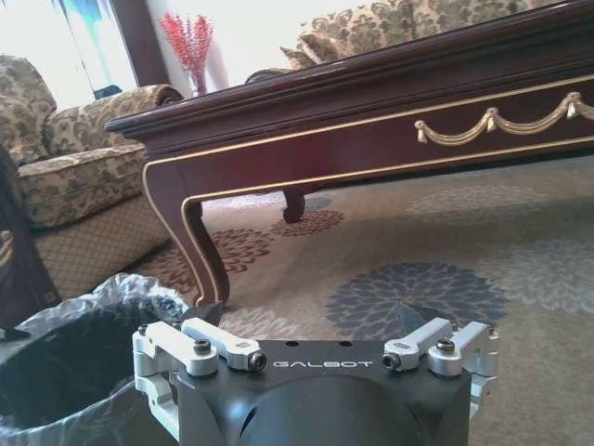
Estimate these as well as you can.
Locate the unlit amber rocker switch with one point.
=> No unlit amber rocker switch in view.
Tell which is farther away: the trash bin at (74, 363) or the point at (381, 126).
=> The point at (381, 126).
Is the gap between the camera and the point at (290, 224) smaller than 1 m? Yes or no?
=> No.
The point at (136, 264) is how far from the point at (211, 137)?
=> About 0.88 m.
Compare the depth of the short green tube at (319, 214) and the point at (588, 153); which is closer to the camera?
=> No short green tube in this image.
